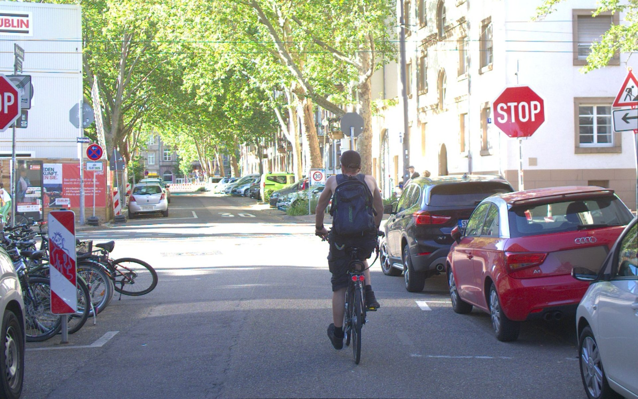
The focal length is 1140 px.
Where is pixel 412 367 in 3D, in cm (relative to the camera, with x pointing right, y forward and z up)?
(80, 945, -141)

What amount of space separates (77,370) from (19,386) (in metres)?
1.52

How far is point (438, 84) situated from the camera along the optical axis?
53.2 m

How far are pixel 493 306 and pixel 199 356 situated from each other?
336 centimetres

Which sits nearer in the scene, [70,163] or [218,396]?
[218,396]

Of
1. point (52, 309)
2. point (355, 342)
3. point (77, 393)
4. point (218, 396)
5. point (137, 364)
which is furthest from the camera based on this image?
point (52, 309)

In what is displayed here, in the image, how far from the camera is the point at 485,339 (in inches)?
445

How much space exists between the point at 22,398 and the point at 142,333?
3733 mm

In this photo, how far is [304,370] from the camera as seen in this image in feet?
30.0

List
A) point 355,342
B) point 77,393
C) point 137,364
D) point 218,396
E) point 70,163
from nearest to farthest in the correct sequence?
point 218,396 → point 77,393 → point 137,364 → point 355,342 → point 70,163

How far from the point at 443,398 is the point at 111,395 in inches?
94.5

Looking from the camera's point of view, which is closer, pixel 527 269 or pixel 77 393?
pixel 77 393

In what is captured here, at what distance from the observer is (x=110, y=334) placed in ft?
38.8

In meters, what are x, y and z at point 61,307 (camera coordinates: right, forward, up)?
(-2.49, 11.12, -1.09)

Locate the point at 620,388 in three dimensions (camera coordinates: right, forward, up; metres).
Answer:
(2.02, 7.54, -1.27)

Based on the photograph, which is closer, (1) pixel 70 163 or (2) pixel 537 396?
(2) pixel 537 396

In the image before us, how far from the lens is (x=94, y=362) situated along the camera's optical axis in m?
10.1

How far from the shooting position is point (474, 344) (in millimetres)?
10996

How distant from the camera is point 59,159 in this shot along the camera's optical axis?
4491 cm

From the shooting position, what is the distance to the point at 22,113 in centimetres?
1766

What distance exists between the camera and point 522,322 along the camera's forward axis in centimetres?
1070

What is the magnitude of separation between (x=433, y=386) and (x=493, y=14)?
3688 centimetres

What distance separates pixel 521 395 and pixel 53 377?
12.5ft
